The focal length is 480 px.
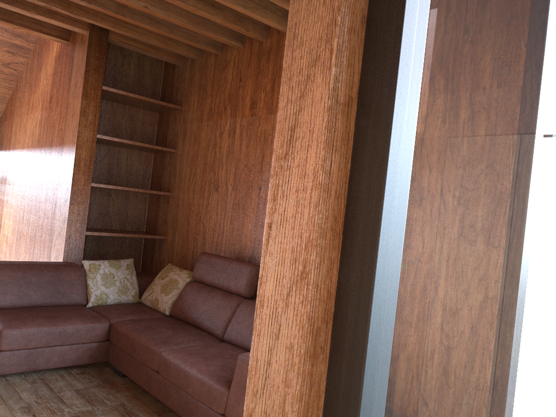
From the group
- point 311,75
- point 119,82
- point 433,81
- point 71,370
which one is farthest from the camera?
point 119,82

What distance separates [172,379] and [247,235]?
1.19m

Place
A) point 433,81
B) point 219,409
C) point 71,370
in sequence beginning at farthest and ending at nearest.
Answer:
1. point 71,370
2. point 219,409
3. point 433,81

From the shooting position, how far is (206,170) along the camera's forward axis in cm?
382

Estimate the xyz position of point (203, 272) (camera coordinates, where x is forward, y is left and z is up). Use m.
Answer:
(3.29, 0.56, -0.42)

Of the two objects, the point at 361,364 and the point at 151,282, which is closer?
the point at 361,364

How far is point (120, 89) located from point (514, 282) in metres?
4.26

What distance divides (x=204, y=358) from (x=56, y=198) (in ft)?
7.09

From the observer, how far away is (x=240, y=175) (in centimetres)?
349

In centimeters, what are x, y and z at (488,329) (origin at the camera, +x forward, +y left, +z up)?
(52, -22, -13)

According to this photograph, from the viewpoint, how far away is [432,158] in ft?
1.95

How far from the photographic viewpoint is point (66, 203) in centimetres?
366

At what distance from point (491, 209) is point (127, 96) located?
380cm

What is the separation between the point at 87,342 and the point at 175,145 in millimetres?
1896

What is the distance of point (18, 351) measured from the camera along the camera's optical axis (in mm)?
2676

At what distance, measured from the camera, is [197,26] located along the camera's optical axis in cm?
333

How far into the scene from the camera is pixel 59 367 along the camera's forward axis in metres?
2.84

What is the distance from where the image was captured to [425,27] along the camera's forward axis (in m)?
0.62

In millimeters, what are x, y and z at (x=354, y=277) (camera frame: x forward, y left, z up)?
(631, -90, -87)

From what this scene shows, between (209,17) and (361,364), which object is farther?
(209,17)

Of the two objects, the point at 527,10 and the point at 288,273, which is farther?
the point at 288,273

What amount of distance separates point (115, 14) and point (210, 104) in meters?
0.94

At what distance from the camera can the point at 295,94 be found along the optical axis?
664mm
